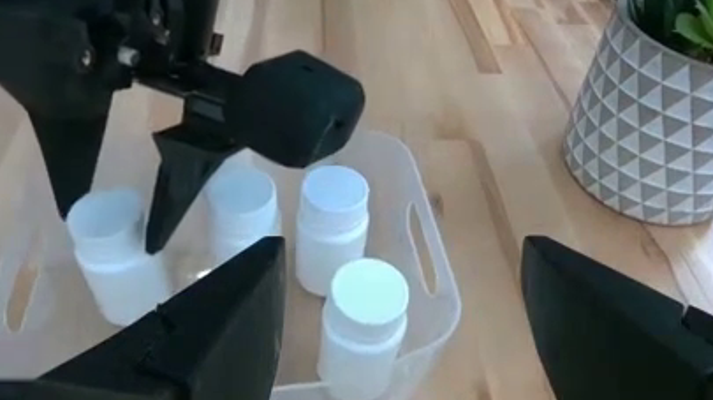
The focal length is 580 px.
### What forward distance along the approach axis separates the fingertips from the basket @ (x=20, y=349)?
A: 15 cm
B: 136 cm
C: 65 cm
D: 32 cm
A

### Left or right of the claw is the basket @ (x=20, y=349)?
A: right
B: left
B

### Distance of the bottle @ (x=368, y=303) from the gripper fingertips?
A: 15 cm
B: 9 cm
A

